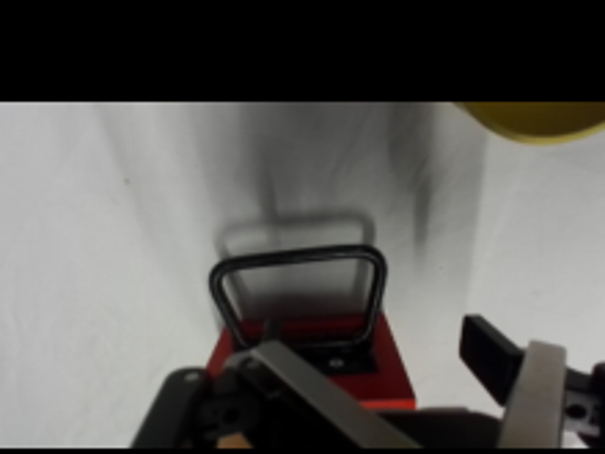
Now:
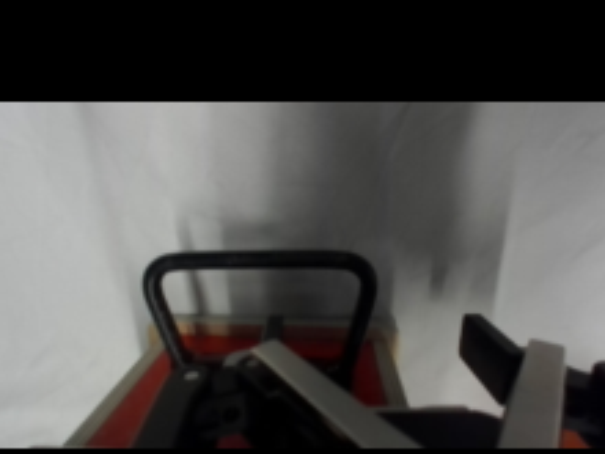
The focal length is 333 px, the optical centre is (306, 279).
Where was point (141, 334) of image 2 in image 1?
hidden
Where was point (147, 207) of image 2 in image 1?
hidden
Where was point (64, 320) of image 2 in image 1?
hidden
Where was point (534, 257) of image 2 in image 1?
hidden
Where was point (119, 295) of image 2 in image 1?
hidden
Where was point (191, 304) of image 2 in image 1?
hidden
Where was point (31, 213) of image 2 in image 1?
[142, 368]
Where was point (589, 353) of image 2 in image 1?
hidden
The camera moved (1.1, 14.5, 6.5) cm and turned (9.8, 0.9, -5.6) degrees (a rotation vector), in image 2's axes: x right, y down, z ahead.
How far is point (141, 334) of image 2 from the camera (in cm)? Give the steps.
Match in image 1: hidden, so can't triangulate
Depth: about 21.8 cm
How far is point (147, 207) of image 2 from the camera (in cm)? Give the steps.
Match in image 1: hidden, so can't triangulate
Depth: about 19.0 cm
